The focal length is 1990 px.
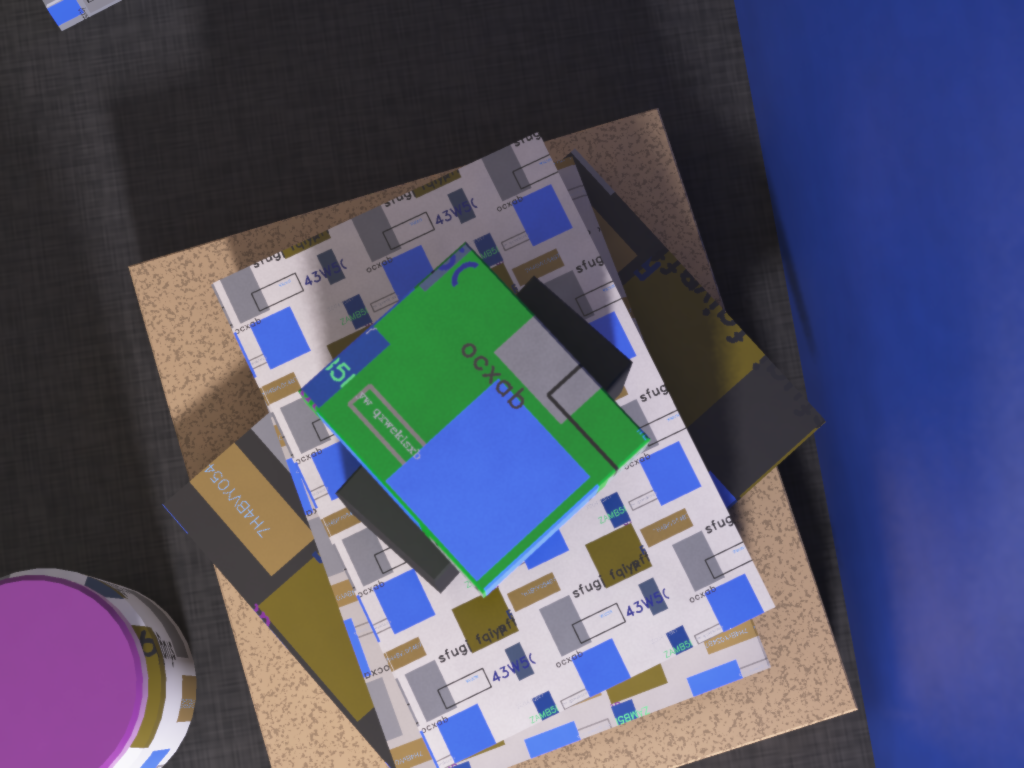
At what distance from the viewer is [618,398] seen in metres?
0.724

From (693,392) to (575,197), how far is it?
91 millimetres

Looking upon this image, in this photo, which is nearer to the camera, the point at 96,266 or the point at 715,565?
the point at 715,565

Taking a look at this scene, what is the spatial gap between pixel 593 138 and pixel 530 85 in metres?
0.063

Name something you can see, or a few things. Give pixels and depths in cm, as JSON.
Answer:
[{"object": "box", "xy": [474, 418], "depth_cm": 62.6}]

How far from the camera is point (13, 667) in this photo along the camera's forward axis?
0.717 m

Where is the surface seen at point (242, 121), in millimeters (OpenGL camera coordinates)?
(-117, 114, -865)

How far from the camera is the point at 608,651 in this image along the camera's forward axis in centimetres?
71.0

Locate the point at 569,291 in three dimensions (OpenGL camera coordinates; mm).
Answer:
(21, 34, -730)

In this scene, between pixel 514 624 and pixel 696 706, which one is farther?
pixel 696 706

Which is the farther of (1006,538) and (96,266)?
(96,266)

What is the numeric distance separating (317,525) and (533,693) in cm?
10.7

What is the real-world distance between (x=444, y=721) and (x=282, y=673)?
10.3 centimetres

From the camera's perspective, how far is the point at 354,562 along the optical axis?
715 millimetres

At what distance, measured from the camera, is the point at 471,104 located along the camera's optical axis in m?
0.867

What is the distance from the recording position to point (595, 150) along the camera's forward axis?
32.21 inches

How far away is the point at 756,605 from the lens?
713mm

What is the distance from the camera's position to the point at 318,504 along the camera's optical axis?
71.8 cm
